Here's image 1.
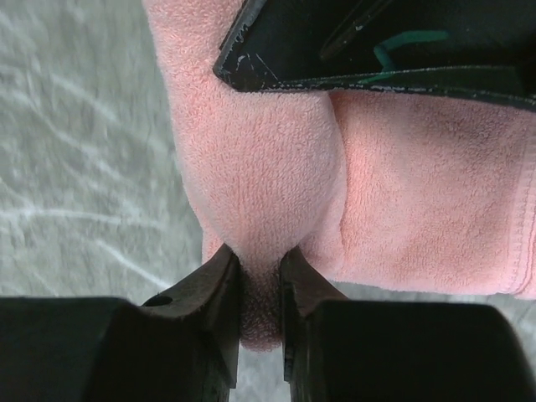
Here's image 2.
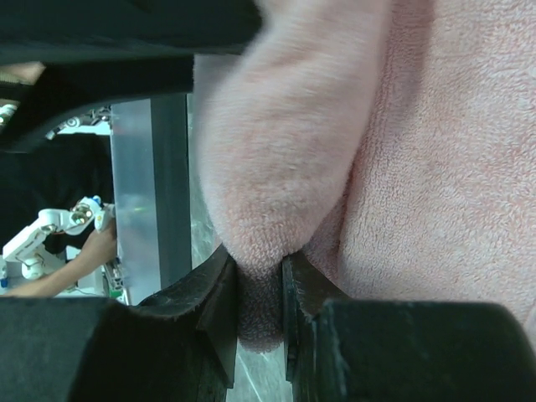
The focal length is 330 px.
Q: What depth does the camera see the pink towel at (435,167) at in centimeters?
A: 11.1 centimeters
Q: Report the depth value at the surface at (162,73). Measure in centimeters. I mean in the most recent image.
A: 16.2 centimeters
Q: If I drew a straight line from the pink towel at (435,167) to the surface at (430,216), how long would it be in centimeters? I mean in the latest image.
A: 1.7 centimeters
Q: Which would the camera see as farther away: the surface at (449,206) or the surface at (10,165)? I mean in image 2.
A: the surface at (10,165)
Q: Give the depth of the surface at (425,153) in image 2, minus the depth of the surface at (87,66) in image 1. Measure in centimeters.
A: -5.7 centimeters
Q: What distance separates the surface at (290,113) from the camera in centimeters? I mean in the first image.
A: 10.5 centimeters
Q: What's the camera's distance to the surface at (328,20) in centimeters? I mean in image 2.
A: 10.3 centimeters
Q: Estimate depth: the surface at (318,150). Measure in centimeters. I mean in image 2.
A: 11.3 centimeters
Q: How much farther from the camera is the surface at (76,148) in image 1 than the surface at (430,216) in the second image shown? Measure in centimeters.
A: 7.3 centimeters
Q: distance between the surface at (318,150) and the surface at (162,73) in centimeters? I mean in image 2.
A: 9.7 centimeters
